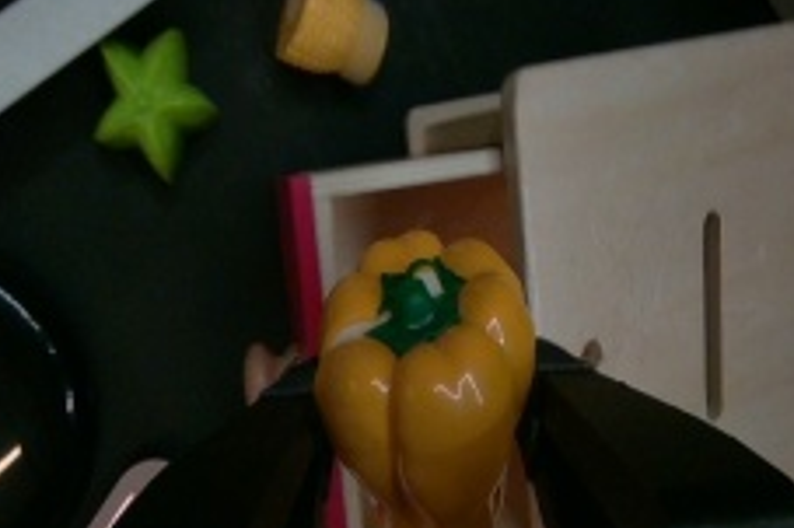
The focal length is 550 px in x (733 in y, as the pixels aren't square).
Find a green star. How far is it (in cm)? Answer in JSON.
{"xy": [155, 110], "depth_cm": 21.5}
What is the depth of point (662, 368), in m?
0.212
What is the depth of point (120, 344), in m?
0.248
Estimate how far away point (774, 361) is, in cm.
22.9
